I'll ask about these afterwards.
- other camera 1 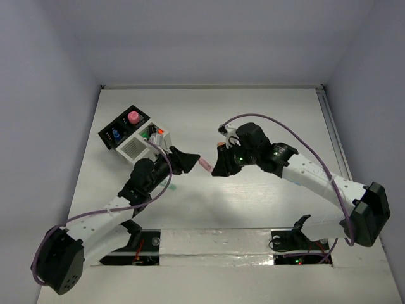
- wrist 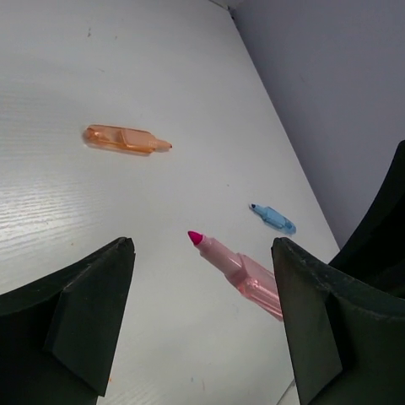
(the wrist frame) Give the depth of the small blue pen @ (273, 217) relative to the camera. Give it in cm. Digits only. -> 53.5
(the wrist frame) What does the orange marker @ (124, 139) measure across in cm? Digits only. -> 2.9
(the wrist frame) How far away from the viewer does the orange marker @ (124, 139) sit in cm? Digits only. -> 36.2
